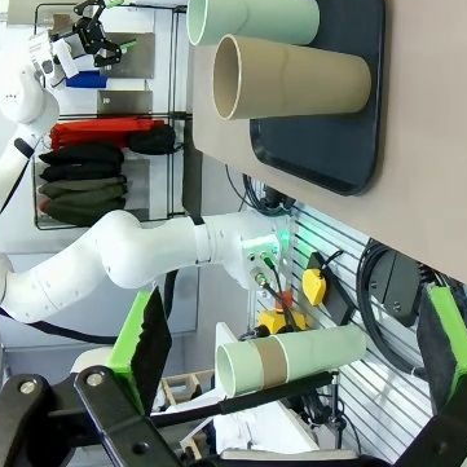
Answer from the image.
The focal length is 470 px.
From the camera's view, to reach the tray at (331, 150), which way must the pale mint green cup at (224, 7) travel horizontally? right
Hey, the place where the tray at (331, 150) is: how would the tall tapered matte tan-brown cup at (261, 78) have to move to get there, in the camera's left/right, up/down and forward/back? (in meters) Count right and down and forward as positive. [0.081, 0.062, 0.147]
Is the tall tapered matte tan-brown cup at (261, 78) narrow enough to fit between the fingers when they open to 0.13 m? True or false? true
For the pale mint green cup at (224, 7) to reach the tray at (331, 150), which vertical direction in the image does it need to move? down
